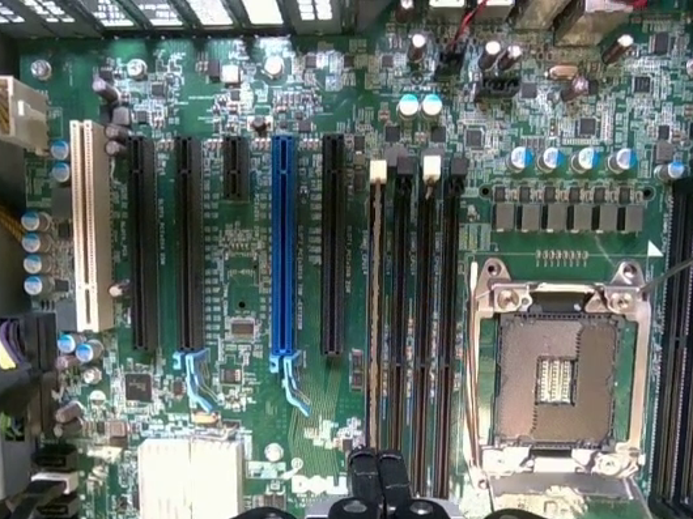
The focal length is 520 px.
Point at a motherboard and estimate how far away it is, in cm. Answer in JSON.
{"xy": [242, 392], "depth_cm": 22.7}
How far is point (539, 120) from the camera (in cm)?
20.9
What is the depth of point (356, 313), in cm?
22.0
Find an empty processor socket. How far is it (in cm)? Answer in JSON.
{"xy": [560, 371], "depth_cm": 21.7}
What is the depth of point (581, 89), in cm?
19.6
